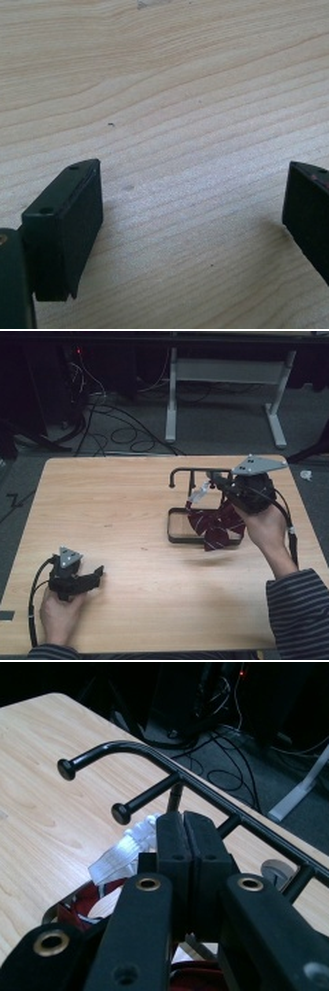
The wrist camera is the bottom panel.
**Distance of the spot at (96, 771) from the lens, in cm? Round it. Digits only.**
46

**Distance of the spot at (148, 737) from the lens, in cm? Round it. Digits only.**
168

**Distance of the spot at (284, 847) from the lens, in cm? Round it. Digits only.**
16

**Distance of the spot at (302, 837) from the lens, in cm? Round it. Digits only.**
138

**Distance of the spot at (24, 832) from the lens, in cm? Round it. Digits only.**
36

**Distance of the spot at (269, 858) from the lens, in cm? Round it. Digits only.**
40

